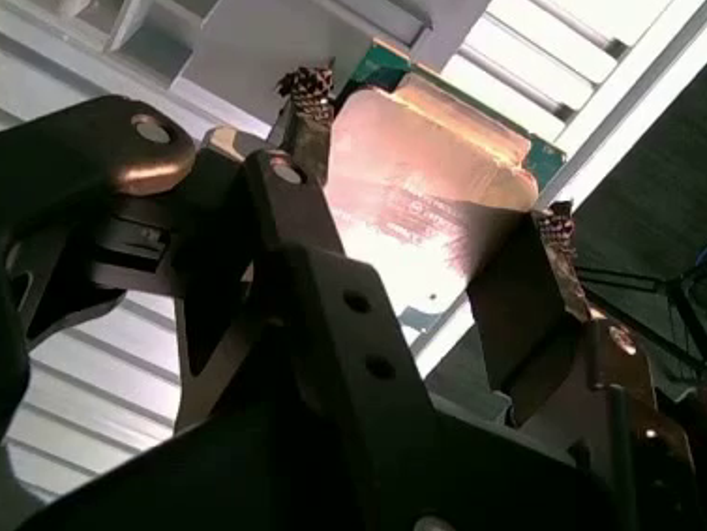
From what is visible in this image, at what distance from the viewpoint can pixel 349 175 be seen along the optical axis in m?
0.142

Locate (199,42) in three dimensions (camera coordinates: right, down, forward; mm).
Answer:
(-75, -109, 359)

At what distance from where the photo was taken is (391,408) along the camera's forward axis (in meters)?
0.075

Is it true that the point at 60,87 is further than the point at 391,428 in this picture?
Yes

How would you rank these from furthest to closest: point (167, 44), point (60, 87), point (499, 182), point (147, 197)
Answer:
1. point (60, 87)
2. point (167, 44)
3. point (499, 182)
4. point (147, 197)

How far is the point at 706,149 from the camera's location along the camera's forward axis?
1296 millimetres

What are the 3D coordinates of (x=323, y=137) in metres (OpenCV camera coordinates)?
(-0.005, -0.022, 0.129)

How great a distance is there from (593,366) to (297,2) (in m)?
0.280

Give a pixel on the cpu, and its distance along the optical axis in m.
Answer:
(422,188), 0.143 m

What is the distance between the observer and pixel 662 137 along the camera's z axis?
4.229 ft

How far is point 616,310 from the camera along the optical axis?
51.78 inches

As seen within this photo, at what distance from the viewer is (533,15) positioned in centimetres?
35.1

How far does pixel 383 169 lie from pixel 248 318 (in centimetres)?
5.6

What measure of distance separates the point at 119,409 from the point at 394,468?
47.9 cm

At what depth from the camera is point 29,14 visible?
14.19 inches

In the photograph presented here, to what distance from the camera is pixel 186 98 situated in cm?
38.4

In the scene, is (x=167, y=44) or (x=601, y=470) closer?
(x=601, y=470)

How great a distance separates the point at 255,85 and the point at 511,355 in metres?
0.268
